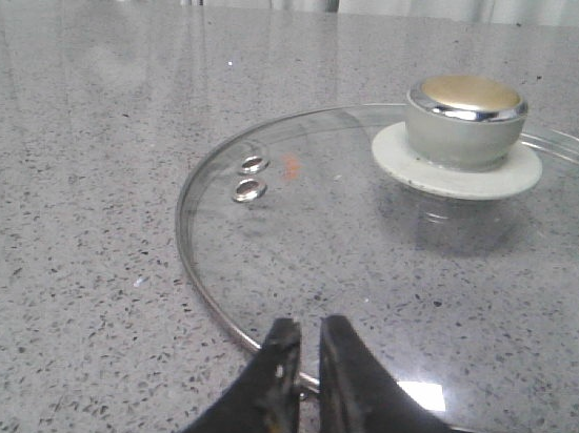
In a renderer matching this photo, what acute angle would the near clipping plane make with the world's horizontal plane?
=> 57 degrees
